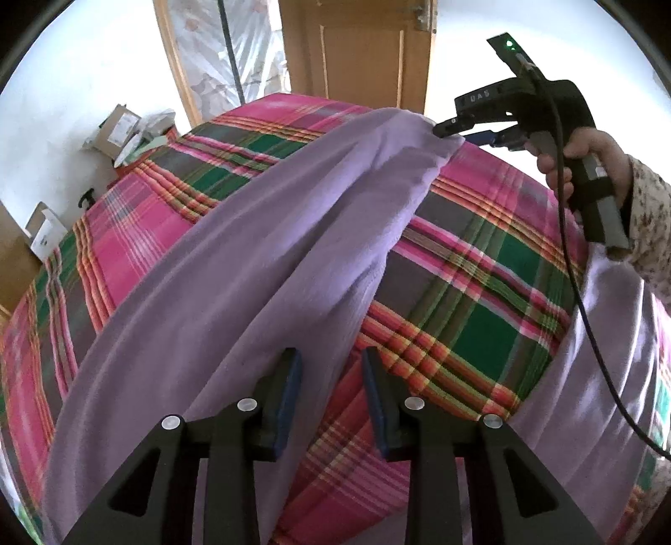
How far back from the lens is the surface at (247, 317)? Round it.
0.14 m

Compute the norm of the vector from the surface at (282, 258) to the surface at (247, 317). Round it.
0.04 m

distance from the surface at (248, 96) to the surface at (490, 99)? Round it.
1.72 m

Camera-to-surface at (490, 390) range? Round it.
0.11 m

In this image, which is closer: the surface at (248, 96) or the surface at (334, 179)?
the surface at (334, 179)

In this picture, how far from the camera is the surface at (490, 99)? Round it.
0.14 m

